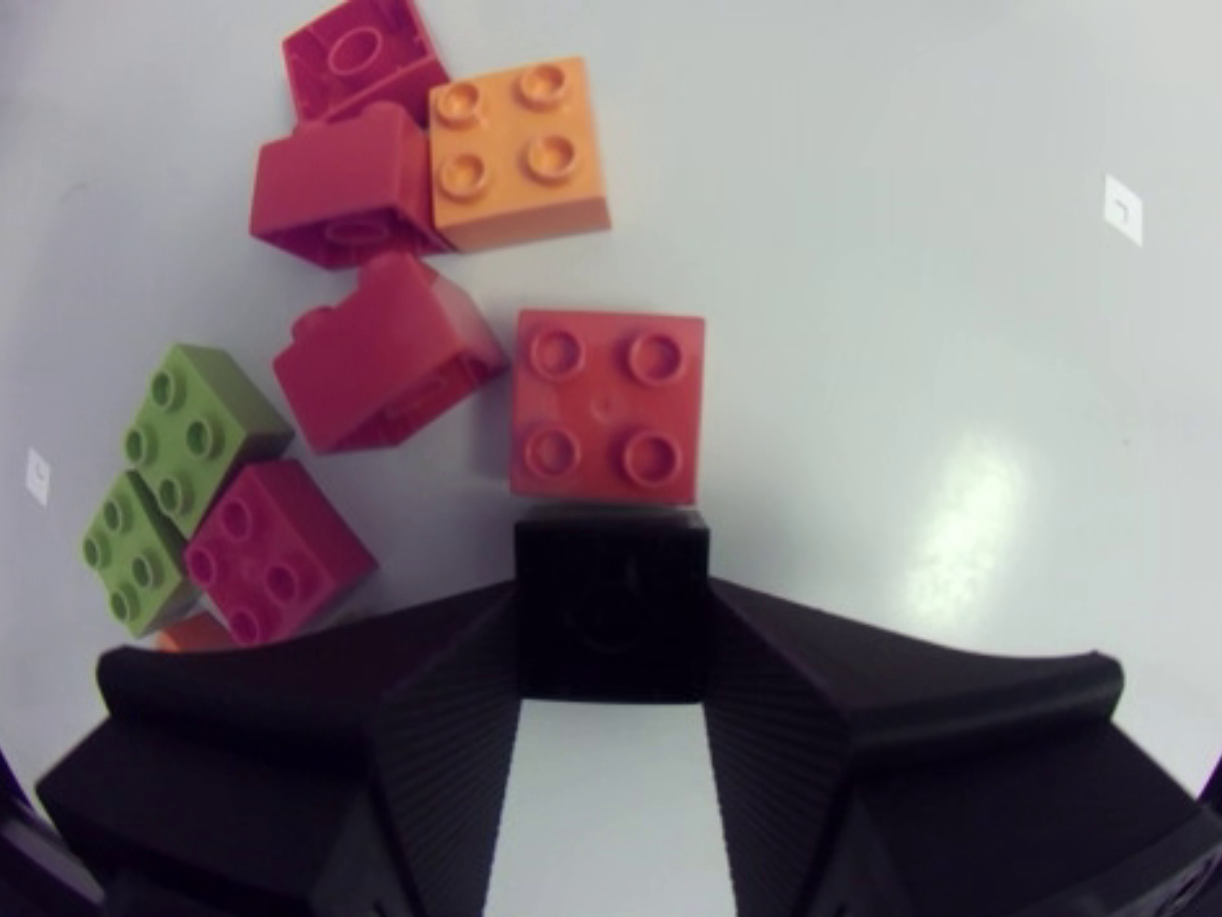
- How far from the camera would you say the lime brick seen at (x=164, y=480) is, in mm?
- Around 102 millimeters.
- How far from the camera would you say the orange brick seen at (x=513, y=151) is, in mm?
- Around 96 millimeters.
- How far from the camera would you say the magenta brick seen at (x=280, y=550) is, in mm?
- Around 101 millimeters.
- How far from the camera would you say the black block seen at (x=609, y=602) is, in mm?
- Around 91 millimeters.
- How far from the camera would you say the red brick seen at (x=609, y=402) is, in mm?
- Around 96 millimeters.
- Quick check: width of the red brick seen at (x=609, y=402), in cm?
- The red brick seen at (x=609, y=402): about 3.1 centimeters.
